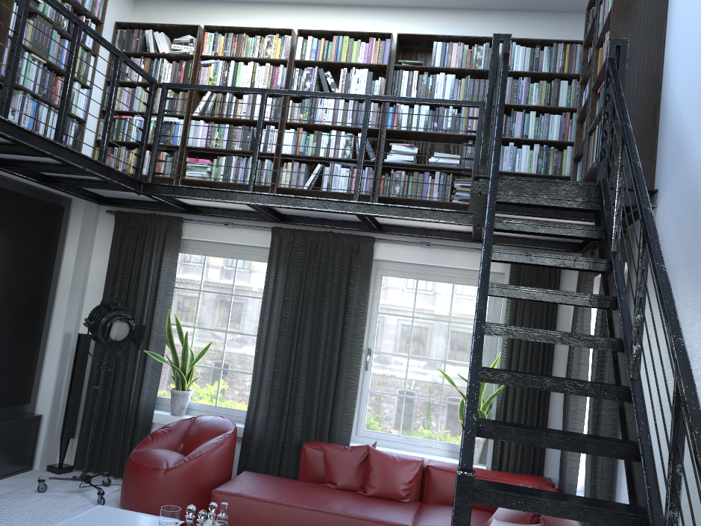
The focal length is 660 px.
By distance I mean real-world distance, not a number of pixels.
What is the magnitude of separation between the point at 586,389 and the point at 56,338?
502 centimetres

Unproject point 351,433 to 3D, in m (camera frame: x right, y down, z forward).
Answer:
(0.01, 1.44, 5.63)

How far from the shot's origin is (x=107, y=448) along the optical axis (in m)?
5.98

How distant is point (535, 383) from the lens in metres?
2.45

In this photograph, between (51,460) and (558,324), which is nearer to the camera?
(558,324)

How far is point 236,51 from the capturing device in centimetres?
597

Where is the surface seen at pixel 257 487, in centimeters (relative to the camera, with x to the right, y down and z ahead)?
(-67, 163, 485)

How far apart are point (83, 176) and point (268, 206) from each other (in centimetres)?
152

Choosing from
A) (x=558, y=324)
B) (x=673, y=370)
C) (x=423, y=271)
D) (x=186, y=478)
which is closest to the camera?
(x=673, y=370)

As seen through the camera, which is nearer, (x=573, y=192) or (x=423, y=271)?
(x=573, y=192)

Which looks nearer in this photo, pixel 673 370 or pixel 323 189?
pixel 673 370

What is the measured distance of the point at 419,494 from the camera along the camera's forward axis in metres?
5.19

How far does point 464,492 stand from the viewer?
1.46 metres

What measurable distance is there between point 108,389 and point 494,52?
4422mm

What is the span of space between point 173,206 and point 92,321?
1202 mm

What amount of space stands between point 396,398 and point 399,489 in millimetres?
970

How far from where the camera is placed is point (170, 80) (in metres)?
6.05

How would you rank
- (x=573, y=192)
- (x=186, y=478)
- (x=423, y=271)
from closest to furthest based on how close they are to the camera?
1. (x=573, y=192)
2. (x=186, y=478)
3. (x=423, y=271)

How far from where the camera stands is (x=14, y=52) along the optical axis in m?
3.72

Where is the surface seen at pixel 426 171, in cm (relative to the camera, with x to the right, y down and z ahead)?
(66, -79, 572)

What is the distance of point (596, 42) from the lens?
4.12 m

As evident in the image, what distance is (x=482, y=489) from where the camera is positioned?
2091 millimetres

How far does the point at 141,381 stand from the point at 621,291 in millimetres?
4490
